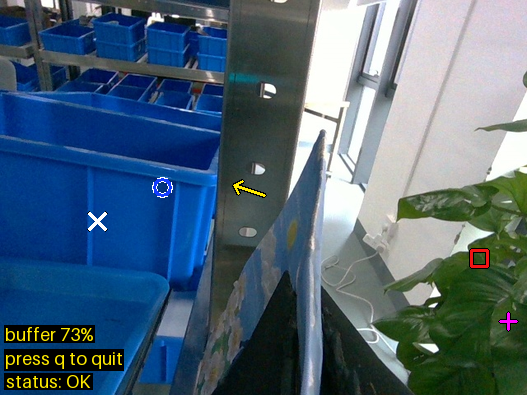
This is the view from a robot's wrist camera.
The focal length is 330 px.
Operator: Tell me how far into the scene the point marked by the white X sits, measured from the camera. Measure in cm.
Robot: 39.3 centimeters
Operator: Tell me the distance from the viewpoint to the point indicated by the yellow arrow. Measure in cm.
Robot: 21.9 centimeters
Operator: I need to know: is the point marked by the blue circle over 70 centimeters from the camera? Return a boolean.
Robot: false
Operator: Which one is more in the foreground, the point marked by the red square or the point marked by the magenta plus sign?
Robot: the point marked by the magenta plus sign
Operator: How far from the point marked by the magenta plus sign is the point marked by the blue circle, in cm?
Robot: 72.1 centimeters
